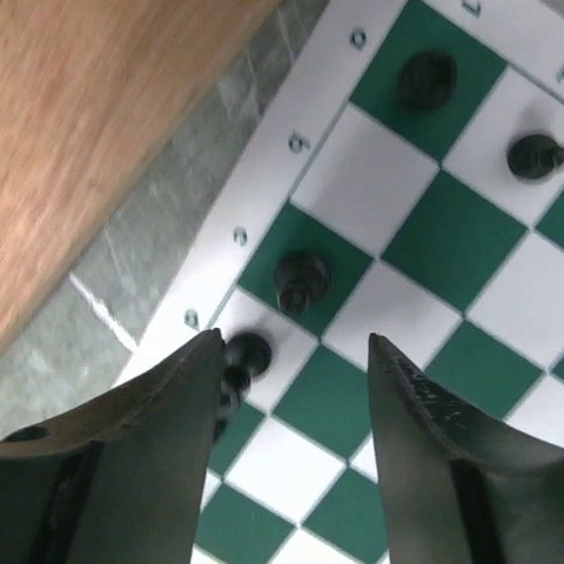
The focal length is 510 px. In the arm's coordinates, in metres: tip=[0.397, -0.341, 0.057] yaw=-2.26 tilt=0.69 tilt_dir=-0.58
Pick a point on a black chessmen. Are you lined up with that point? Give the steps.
Black chessmen: at (301, 270)
Going straight down, the gripper lands at: (307, 313)
Error right in the image ≈ -0.001 m
Error up in the image ≈ 0.017 m
Image right, in the arm's axes = (cos(yaw), sin(yaw)) = (cos(-2.26), sin(-2.26)) = (-0.636, -0.772)
Image up, in the arm's axes = (-sin(yaw), cos(yaw)) = (0.772, -0.636)
Move = error right × image right + error up × image up = -0.001 × (-0.636, -0.772) + 0.017 × (0.772, -0.636) = (0.014, -0.010) m
Target = tip + move = (0.397, -0.341) + (0.014, -0.010) = (0.411, -0.351) m
Distance to move = √(0.014² + (-0.010)²) = 0.017 m
Lined up (within 0.02 m)? 0.017 < 0.02, so yes
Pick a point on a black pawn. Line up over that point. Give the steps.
Black pawn: at (429, 73)
Going straight down, the gripper lands at: (307, 313)
Error right in the image ≈ 0.038 m
Error up in the image ≈ 0.079 m
Image right, in the arm's axes = (cos(yaw), sin(yaw)) = (cos(-2.26), sin(-2.26)) = (-0.636, -0.772)
Image up, in the arm's axes = (-sin(yaw), cos(yaw)) = (0.772, -0.636)
Move = error right × image right + error up × image up = 0.038 × (-0.636, -0.772) + 0.079 × (0.772, -0.636) = (0.037, -0.080) m
Target = tip + move = (0.397, -0.341) + (0.037, -0.080) = (0.434, -0.421) m
Distance to move = √(0.037² + (-0.080)²) = 0.088 m
Lined up before the move (within 0.02 m)? 0.088 ≥ 0.02, so no
